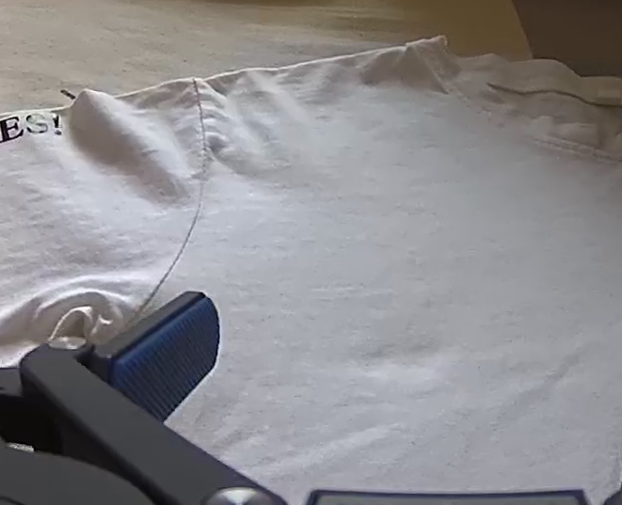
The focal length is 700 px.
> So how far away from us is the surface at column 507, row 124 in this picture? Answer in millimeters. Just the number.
344
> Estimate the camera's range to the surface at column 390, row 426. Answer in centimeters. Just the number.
22.8
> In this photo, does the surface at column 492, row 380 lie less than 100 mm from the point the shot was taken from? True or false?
False.
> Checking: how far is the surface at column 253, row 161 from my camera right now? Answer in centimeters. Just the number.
31.4
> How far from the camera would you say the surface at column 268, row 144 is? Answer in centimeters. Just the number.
32.4
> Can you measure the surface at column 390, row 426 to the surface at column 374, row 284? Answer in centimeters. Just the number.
6.2
